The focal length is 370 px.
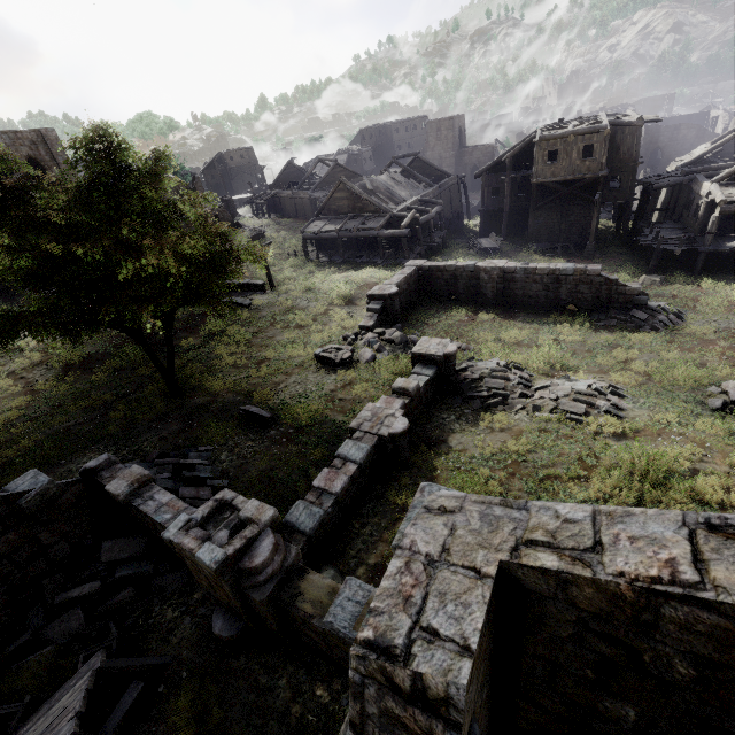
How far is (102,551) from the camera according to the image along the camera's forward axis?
337 inches

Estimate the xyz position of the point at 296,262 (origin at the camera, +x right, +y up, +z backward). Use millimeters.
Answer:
(-6660, 9910, -34656)

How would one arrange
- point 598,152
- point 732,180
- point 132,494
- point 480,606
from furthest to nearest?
point 598,152 > point 732,180 > point 132,494 > point 480,606

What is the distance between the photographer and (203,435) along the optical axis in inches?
521

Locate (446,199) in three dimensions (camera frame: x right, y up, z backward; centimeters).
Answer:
(838, 1793, -3916)

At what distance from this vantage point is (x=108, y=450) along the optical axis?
1263 centimetres

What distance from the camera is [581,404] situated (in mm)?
12070

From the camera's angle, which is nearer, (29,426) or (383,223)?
(29,426)

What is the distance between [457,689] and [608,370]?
15668 mm

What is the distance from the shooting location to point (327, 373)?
16.5 metres

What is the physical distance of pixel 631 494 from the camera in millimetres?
8312

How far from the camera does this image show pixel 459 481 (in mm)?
9539

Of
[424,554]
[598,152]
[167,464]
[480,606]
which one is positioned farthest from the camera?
[598,152]

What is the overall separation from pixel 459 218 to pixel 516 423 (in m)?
36.3

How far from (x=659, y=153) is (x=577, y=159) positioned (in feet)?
182

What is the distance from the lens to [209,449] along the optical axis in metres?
12.6

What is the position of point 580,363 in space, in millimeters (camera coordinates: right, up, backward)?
(9098, 172, -15695)

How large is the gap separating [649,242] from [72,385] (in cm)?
3556

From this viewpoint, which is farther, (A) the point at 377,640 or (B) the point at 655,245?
(B) the point at 655,245

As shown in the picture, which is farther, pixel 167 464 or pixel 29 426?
pixel 29 426

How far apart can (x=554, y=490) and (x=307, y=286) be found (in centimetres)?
2095

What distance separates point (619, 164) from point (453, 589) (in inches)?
1436

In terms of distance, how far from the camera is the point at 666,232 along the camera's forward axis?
26188mm
